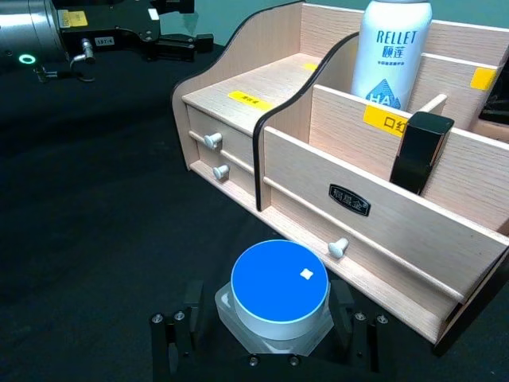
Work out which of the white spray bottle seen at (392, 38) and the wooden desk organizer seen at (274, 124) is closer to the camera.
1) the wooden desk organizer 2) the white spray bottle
2

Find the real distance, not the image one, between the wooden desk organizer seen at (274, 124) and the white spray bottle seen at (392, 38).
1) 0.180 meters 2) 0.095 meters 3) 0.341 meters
2

